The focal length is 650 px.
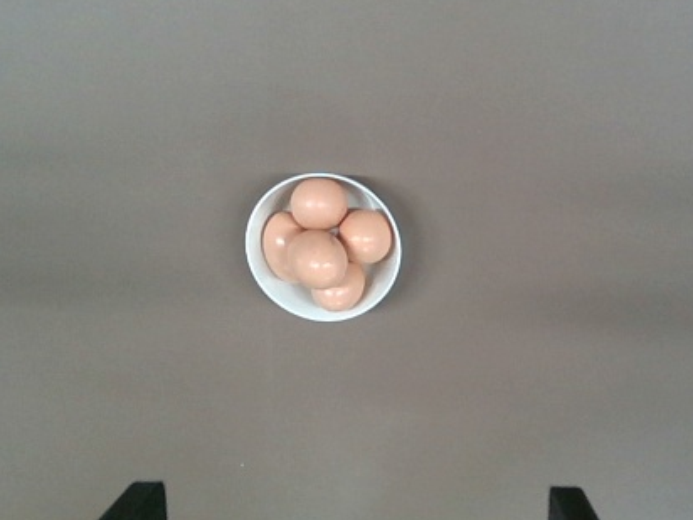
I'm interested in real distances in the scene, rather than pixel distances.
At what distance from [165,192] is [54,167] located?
9.3 centimetres

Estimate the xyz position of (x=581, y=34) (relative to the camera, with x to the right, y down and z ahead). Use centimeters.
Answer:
(17.2, -16.6, 46.3)

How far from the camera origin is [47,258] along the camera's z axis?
58.4 centimetres

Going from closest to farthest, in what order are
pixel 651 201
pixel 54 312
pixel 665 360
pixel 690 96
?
1. pixel 690 96
2. pixel 651 201
3. pixel 665 360
4. pixel 54 312

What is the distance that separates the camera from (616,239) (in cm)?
51.2

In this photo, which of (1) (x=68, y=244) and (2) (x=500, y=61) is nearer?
(2) (x=500, y=61)

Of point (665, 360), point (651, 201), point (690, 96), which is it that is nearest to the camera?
point (690, 96)

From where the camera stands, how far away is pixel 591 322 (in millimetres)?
540

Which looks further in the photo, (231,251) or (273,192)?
(231,251)

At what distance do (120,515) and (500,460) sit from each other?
0.52 metres

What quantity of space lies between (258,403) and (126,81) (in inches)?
11.73

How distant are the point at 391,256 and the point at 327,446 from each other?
216mm

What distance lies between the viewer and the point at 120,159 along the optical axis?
0.54 m

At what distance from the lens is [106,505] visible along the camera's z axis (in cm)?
67.5

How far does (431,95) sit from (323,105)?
8.3 cm

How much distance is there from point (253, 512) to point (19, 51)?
1.512 ft

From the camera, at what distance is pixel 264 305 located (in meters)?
0.57

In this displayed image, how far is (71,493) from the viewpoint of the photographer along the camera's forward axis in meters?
0.67

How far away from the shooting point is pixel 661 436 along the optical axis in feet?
1.87

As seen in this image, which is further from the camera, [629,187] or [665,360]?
[665,360]

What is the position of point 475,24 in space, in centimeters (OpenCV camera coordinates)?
(9.5, -17.3, 47.1)

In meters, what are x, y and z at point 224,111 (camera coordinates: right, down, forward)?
(-0.094, -0.116, 0.519)

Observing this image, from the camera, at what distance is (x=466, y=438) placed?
59.5 centimetres
